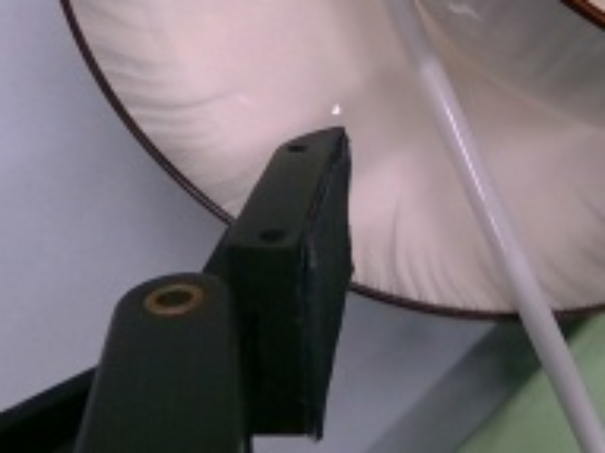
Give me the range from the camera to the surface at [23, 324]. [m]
0.149
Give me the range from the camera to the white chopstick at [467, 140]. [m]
0.126
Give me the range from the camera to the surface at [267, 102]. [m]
0.155
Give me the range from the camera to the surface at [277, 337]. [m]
0.078
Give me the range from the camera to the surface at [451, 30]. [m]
0.123
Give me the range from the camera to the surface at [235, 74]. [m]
0.156
